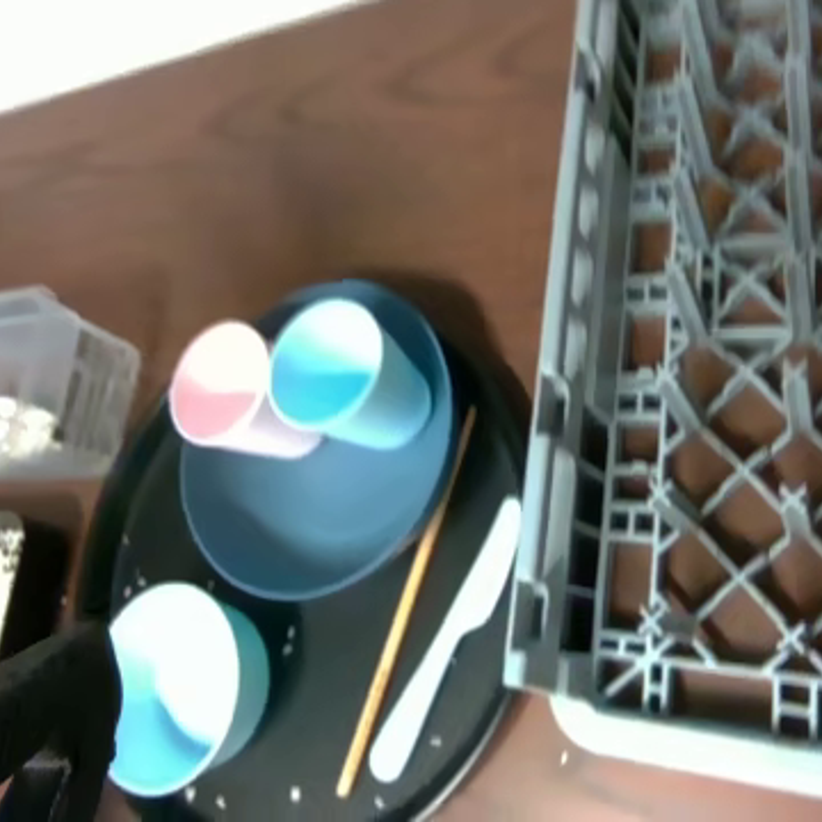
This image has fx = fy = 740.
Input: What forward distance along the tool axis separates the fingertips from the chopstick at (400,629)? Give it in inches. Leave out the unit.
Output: 10.7
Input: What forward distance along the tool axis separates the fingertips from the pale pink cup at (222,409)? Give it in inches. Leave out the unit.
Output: 13.5
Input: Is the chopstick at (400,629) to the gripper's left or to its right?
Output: left
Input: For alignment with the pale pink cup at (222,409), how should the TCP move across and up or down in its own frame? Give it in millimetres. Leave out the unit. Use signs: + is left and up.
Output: +163, -121
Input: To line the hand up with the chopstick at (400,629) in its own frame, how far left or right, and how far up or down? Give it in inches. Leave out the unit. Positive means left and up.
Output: +2.0, -9.1
